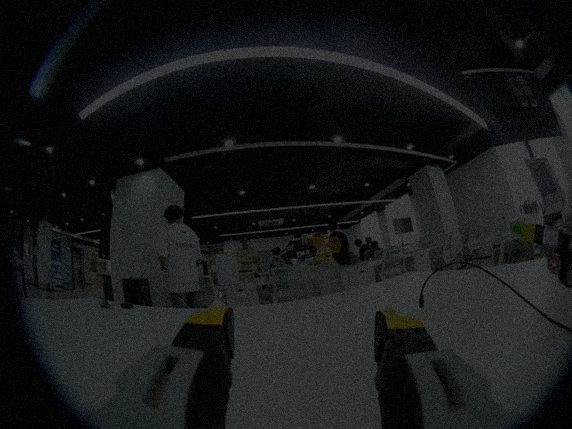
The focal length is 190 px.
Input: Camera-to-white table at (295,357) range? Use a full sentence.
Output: Judging by eye, the white table at (295,357) is 1.1 feet from the camera.
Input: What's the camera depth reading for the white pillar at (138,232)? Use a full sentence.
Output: The white pillar at (138,232) sits 6.3 feet from the camera.
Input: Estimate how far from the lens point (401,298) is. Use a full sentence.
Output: In this image, the depth of point (401,298) is roughly 1.9 feet.
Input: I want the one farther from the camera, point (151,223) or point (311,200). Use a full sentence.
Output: Seen from the camera, of point (151,223) and point (311,200) the further one is point (311,200).
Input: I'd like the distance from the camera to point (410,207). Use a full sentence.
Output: The depth of point (410,207) is 17.8 feet.
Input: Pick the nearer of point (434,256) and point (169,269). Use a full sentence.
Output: Of point (434,256) and point (169,269), the lower depth value goes to point (169,269).
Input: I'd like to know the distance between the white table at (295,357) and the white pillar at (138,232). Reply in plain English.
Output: Straight-line distance, the white table at (295,357) to the white pillar at (138,232): 9.1 feet.
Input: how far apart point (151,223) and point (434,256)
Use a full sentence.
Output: The distance separating point (151,223) and point (434,256) is roughly 15.4 feet.
